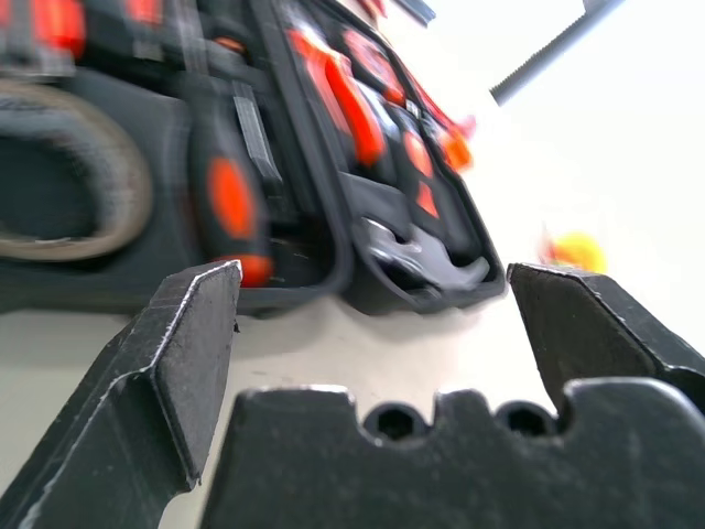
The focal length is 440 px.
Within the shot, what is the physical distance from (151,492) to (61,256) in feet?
0.250

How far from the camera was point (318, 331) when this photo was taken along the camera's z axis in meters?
0.189

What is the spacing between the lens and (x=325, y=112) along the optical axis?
0.229m

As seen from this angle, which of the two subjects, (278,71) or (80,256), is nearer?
(80,256)

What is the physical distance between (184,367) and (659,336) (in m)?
0.069

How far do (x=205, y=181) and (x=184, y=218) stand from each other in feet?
0.054

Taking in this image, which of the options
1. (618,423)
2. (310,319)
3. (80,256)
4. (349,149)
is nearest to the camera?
(618,423)

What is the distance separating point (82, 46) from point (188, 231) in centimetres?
7.5

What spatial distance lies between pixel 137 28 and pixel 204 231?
86 millimetres

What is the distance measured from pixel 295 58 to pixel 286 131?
0.174 feet

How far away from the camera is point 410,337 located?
23.6 cm

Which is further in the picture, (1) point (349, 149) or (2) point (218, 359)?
(1) point (349, 149)

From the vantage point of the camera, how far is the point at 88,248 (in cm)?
11.7

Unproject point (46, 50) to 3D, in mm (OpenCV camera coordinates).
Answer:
(-95, -68, 136)

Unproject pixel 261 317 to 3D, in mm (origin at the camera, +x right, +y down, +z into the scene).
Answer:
(-33, 21, 169)

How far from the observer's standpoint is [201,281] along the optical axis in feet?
0.249

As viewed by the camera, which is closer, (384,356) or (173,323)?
(173,323)

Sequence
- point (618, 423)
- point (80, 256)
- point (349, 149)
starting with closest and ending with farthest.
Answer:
1. point (618, 423)
2. point (80, 256)
3. point (349, 149)

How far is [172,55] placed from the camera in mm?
172

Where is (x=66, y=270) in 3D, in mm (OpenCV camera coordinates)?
(-74, 2, 114)

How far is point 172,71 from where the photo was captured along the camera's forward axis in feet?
0.563

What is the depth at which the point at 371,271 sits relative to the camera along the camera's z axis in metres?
0.190

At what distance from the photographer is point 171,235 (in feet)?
0.440
